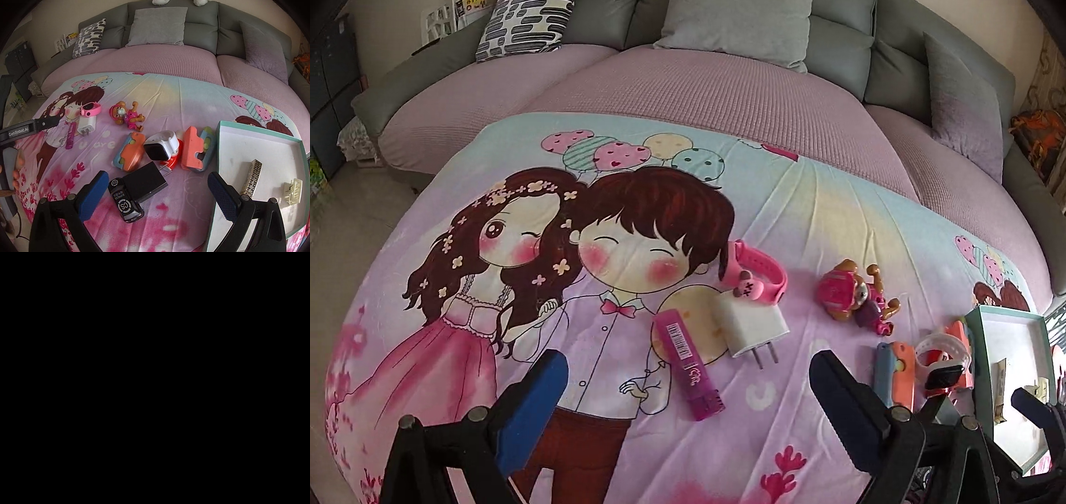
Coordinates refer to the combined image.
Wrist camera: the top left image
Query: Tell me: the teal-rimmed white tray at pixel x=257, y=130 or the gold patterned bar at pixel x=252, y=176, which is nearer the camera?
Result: the gold patterned bar
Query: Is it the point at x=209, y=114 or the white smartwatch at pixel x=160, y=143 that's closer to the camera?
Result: the white smartwatch at pixel x=160, y=143
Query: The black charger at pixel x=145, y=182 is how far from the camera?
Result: 14.8 centimeters
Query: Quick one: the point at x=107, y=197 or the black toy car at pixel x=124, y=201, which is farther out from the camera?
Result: the point at x=107, y=197
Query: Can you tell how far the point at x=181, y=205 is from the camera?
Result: 14.9 centimeters
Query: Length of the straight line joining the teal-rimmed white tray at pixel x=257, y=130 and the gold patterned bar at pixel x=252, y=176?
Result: 9.7 centimeters
